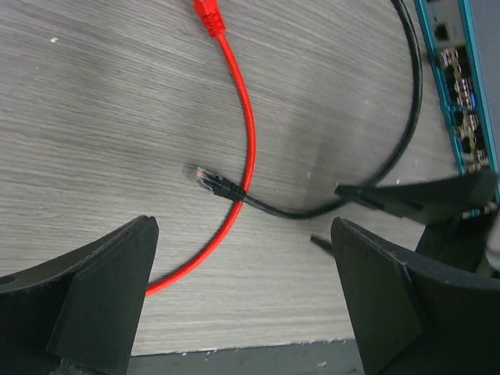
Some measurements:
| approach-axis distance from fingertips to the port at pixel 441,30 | 196 mm. |
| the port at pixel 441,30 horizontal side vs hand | Right. |
